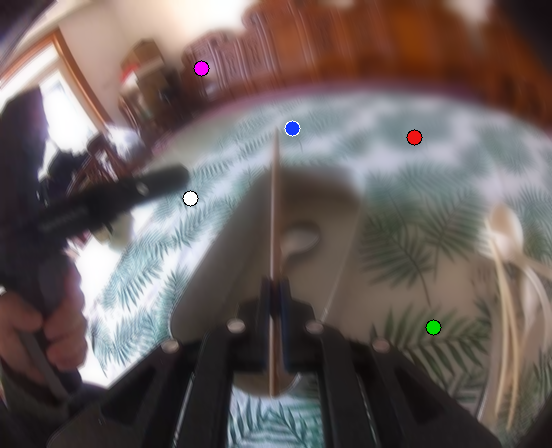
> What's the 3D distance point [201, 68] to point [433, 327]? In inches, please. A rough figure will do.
76
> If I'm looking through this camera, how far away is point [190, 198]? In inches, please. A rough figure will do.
15
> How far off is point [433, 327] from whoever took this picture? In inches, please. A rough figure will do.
5
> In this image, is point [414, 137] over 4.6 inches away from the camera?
Yes
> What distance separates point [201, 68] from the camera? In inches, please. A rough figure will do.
49
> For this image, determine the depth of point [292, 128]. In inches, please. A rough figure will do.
16
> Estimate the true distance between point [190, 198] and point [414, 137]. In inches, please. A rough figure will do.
16
